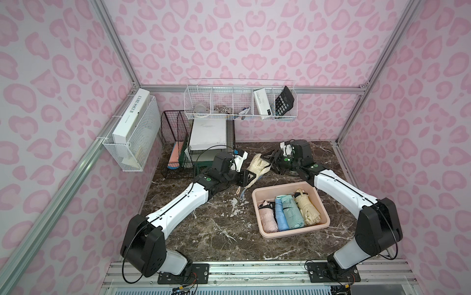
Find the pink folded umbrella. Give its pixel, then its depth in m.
(269, 221), 0.816 m
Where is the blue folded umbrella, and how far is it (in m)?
(282, 225), 0.793 m
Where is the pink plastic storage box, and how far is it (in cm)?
(286, 209), 82.1 cm
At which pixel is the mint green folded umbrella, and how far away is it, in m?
(294, 218), 0.768 m
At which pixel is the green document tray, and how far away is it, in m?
(207, 156), 0.626 m
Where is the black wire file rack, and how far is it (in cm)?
(182, 155), 107.6 cm
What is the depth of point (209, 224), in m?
0.887
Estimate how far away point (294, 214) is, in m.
0.784
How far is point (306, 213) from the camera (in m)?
0.792
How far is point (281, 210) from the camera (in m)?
0.842
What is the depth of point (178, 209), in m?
0.490
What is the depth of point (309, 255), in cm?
79.7
